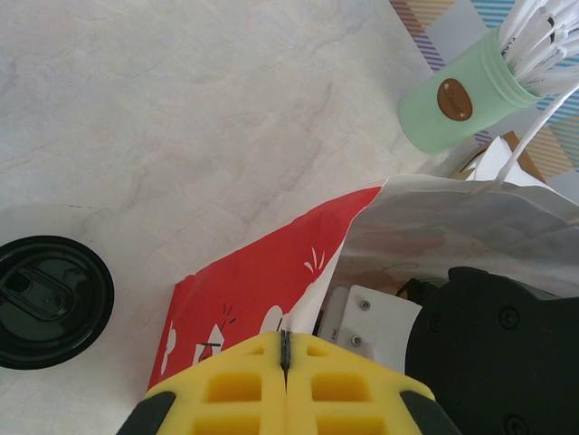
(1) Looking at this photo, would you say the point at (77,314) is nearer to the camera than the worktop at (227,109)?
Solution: Yes.
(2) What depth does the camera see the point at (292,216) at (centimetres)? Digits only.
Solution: 39.7
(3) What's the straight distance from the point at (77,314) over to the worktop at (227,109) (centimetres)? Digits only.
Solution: 25.2
